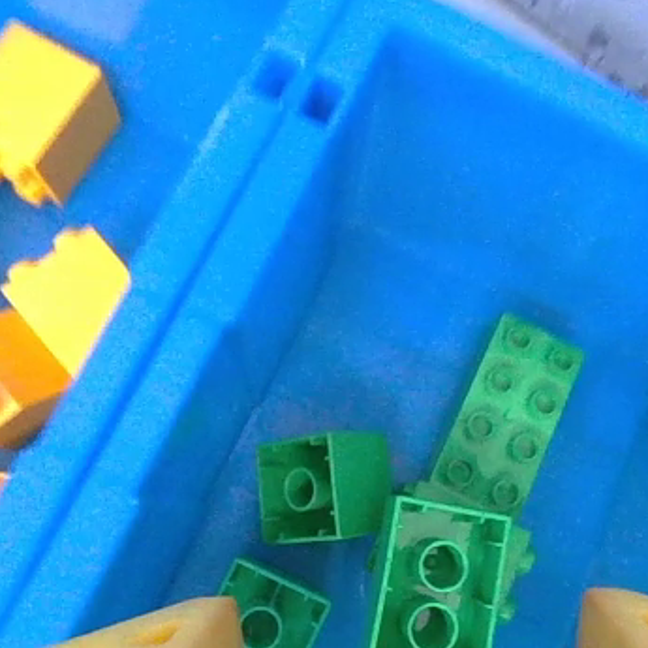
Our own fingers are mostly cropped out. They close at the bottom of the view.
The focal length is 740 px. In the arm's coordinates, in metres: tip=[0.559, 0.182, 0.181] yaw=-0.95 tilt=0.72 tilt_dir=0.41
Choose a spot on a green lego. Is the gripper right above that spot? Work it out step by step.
Green lego: at (324, 483)
Spot straight below the gripper: (329, 580)
Error right in the image: about -0.004 m
Error up in the image: about 0.029 m
Image right, in the arm's axes = (cos(yaw), sin(yaw)) = (cos(-0.95), sin(-0.95)) = (0.582, -0.813)
Image up, in the arm's axes = (-sin(yaw), cos(yaw)) = (0.813, 0.582)
Move = error right * image right + error up * image up = -0.004 * (0.582, -0.813) + 0.029 * (0.813, 0.582) = (0.021, 0.020) m
Goal = tip + move = (0.559, 0.182) + (0.021, 0.020) = (0.580, 0.202) m
Distance to move = sqrt(0.021^2 + 0.020^2) = 0.029 m
Lined up (within 0.02 m)? 0.029 >= 0.02, so no
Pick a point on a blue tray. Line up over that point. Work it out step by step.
Blue tray: at (449, 181)
Spot straight below the gripper: (329, 580)
Error right in the image: about 0.029 m
Error up in the image: about 0.111 m
Image right, in the arm's axes = (cos(yaw), sin(yaw)) = (cos(-0.95), sin(-0.95)) = (0.582, -0.813)
Image up, in the arm's axes = (-sin(yaw), cos(yaw)) = (0.813, 0.582)
Move = error right * image right + error up * image up = 0.029 * (0.582, -0.813) + 0.111 * (0.813, 0.582) = (0.107, 0.041) m
Goal = tip + move = (0.559, 0.182) + (0.107, 0.041) = (0.666, 0.223) m
Distance to move = sqrt(0.107^2 + 0.041^2) = 0.115 m
Lined up before the move (within 0.02 m)? 0.115 >= 0.02, so no
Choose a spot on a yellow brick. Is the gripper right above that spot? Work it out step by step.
Yellow brick: at (32, 111)
Spot straight below the gripper: (329, 580)
Error right in the image: about -0.095 m
Error up in the image: about 0.140 m
Image right, in the arm's axes = (cos(yaw), sin(yaw)) = (cos(-0.95), sin(-0.95)) = (0.582, -0.813)
Image up, in the arm's axes = (-sin(yaw), cos(yaw)) = (0.813, 0.582)
Move = error right * image right + error up * image up = -0.095 * (0.582, -0.813) + 0.140 * (0.813, 0.582) = (0.059, 0.159) m
Goal = tip + move = (0.559, 0.182) + (0.059, 0.159) = (0.618, 0.341) m
Distance to move = sqrt(0.059^2 + 0.159^2) = 0.170 m
Lined up (within 0.02 m)? 0.170 >= 0.02, so no
